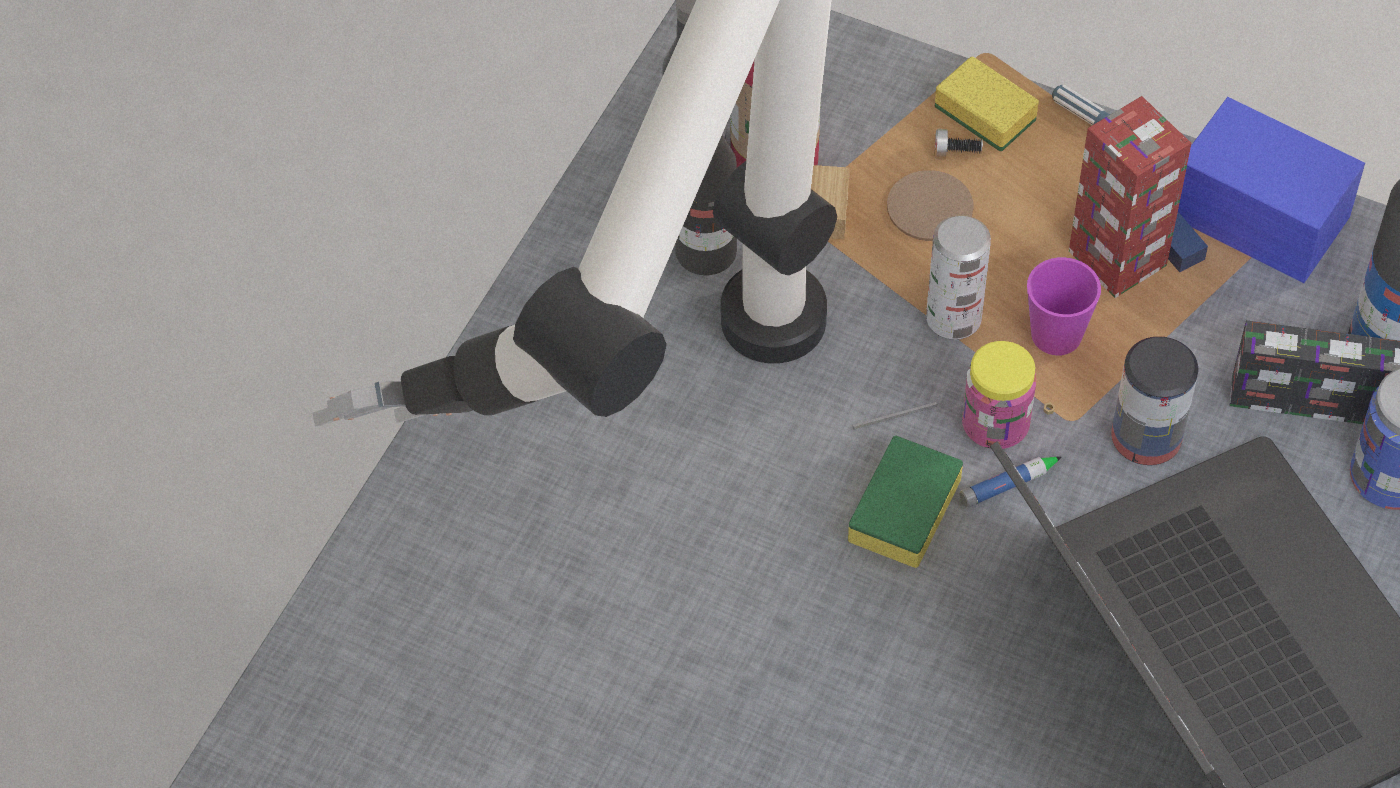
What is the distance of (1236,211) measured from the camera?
9.042 ft

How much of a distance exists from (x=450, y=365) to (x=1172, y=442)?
0.774 metres

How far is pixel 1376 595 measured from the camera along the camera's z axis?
8.431 feet

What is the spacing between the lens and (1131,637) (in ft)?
8.365

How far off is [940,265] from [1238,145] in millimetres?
336

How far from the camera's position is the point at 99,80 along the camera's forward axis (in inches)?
147.28

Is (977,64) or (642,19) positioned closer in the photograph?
(977,64)

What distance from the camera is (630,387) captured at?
212.5cm

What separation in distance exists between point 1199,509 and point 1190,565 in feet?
0.199

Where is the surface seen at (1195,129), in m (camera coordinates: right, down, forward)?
(0.633, -0.338, 3.670)

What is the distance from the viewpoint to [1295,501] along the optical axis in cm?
262.6

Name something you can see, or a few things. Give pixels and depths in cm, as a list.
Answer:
- laptop (1245, 621): 255.6 cm
- marker (1004, 482): 263.7 cm

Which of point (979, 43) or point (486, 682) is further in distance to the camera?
point (979, 43)

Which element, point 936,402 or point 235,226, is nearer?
point 936,402

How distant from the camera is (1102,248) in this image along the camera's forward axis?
273.8 centimetres

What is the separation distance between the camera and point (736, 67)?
2.171 meters

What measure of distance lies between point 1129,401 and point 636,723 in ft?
1.742

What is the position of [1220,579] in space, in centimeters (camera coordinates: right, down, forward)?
(46.7, 16.7, 258.1)
